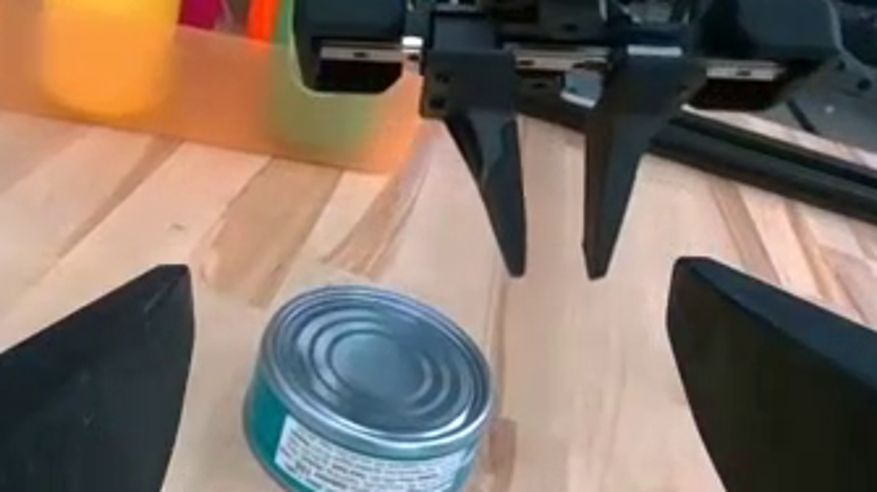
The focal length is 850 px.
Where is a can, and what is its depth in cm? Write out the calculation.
Position in the image: (370, 378)
Edges: (256, 374), (483, 436)
Size in the image = √((483 - 256)² + (436 - 374)²) = 235 px
Physical size ≈ 7.9 cm
Distance = focal length × physical size / size in the image = 850 × 7.9 / 235 = 28.6 cm
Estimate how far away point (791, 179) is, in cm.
63.8
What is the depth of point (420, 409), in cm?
28.6
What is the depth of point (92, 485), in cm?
7.8
